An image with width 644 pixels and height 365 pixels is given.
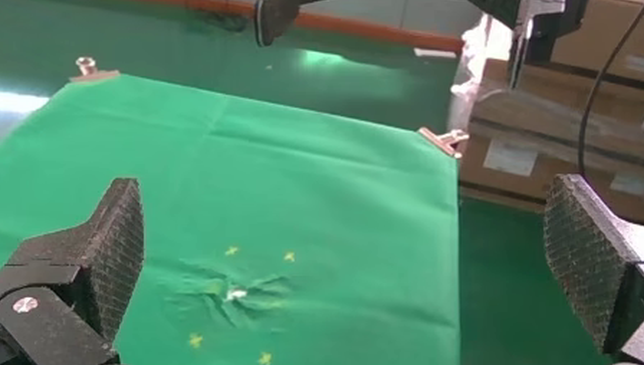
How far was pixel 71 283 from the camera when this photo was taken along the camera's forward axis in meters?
0.113

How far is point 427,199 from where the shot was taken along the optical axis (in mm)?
793

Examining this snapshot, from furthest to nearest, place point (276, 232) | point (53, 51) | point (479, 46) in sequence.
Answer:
point (53, 51) → point (479, 46) → point (276, 232)

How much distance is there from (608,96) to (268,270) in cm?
137.6

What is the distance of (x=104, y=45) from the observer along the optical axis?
2.807 meters

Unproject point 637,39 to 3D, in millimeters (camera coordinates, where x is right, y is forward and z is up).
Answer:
(804, 1599, 366)

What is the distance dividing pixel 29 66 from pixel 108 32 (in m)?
0.468

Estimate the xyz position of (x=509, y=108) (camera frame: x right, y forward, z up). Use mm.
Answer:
(538, 1811, 215)

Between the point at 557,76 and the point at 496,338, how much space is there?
2.371ft

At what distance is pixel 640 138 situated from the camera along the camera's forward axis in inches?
68.76

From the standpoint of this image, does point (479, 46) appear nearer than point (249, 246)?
No

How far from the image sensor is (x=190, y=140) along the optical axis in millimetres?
844

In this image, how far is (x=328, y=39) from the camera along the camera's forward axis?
10.065 feet

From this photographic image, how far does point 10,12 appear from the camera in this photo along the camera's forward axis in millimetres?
3001

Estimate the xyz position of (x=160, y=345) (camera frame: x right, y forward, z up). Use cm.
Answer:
(-14.7, 56.7, -14.8)

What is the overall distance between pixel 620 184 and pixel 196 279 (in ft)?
5.154

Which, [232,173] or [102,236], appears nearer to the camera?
[102,236]

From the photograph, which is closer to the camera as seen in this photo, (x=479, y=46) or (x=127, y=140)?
(x=127, y=140)

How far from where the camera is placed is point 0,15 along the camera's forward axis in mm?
2971

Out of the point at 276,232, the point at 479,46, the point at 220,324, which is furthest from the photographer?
the point at 479,46

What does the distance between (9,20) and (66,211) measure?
265.2cm

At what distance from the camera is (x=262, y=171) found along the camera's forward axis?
2.634 feet
